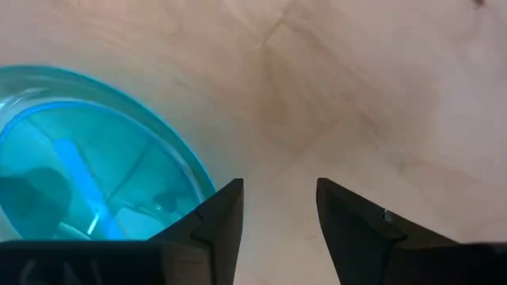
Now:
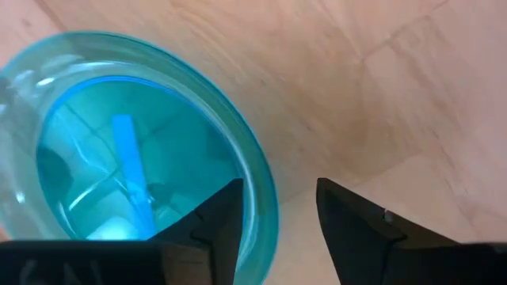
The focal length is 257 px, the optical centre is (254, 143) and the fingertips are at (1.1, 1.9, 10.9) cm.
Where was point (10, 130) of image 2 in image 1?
out of view
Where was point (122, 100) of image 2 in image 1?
[58, 125]
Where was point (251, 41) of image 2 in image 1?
[158, 44]
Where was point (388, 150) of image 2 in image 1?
[311, 123]
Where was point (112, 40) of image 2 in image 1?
[30, 70]
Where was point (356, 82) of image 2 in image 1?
[264, 65]
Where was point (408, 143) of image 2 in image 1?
[327, 113]
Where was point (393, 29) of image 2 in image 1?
[284, 6]
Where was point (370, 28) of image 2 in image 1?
[263, 9]
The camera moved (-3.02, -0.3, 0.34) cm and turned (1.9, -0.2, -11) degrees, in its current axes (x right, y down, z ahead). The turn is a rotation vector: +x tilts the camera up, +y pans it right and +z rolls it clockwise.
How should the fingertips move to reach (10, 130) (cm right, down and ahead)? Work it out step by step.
Match in image 1: out of view, so can't triangulate
Estimated depth ≈ 14.2 cm
Right of the camera ≈ -13.7 cm
Down from the camera ≈ -0.8 cm
From the fingertips = (right, down, depth) − fingertips = (-13.7, -0.8, 14.2) − (1.1, 1.9, 10.9) = (-14.8, -2.7, 3.3) cm
Between the fingers? no
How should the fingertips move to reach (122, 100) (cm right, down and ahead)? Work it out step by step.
Match in image 1: (58, 125)
Lens distortion: small
Corrected for the turn = (58, 125) rotated by (-1.9, 0.2, 11) degrees = (66, 97)
Disparity in x = 66 − 122 = -56 px
Pixels from centre = 66 − 254 = -188 px
Depth = (focal length × move right − pixels from centre × move ahead) / disparity = (257 × (-3.02) − (-188) × 0.34) / (-56) = (-776.14 − (-63.92)) / (-56) = -712.22 / (-56) = 12.7 cm
Right of the camera = (x − centre x) × depth / focal length = (122 − 254) × 12.7 / 257 = -6.5 cm
Down from the camera = (y − centre y) × depth / focal length = (100 − 143) × 12.7 / 257 = -2.1 cm
From the fingertips = (right, down, depth) − fingertips = (-6.5, -2.1, 12.7) − (1.1, 1.9, 10.9) = (-7.6, -4.0, 1.8) cm
Between the fingers? no
